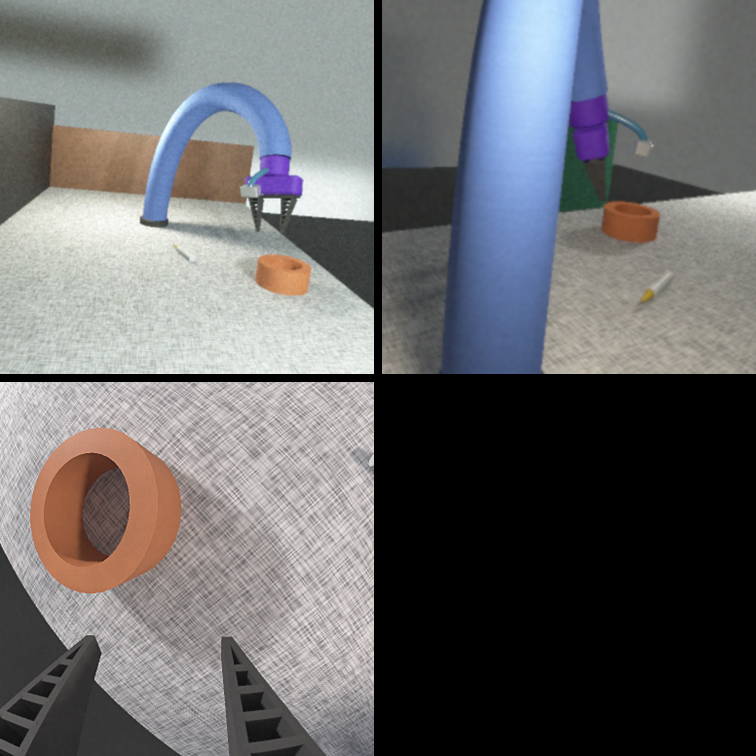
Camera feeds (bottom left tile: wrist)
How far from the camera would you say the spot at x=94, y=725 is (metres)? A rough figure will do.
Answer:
Looks like 1.41 metres.
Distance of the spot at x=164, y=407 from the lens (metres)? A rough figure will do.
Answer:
Roughly 0.16 metres.
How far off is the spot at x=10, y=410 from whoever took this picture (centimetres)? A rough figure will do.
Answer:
Depth: 21 centimetres.
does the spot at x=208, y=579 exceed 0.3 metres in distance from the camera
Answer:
Nope
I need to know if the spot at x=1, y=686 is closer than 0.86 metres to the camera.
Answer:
Nope
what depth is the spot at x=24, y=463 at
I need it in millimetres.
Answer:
I'd say 207 millimetres.
